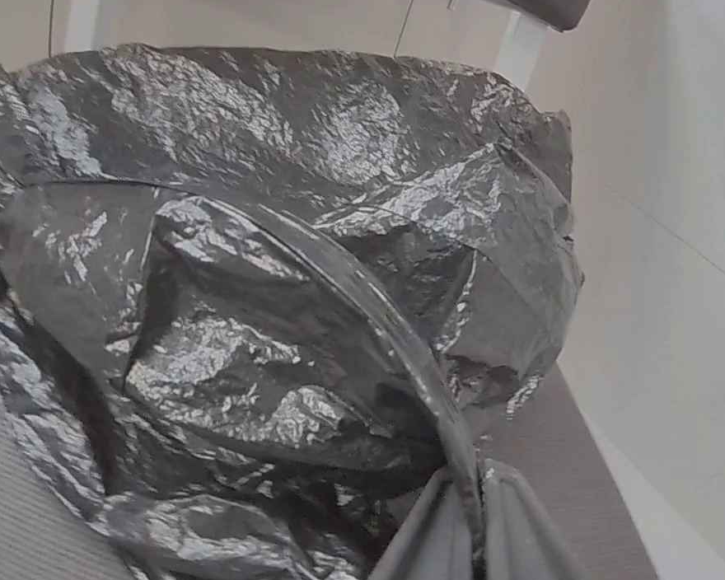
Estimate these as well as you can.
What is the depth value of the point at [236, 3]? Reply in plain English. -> 37.9 cm or so.
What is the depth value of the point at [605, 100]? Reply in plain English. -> 62.1 cm or so.
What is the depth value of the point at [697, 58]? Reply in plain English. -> 45.7 cm or so.
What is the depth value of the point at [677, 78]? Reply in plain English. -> 49.4 cm or so.
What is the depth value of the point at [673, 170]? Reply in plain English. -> 53.5 cm or so.
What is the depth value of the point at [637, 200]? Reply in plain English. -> 60.4 cm or so.
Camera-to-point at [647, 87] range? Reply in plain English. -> About 54.5 cm from the camera.
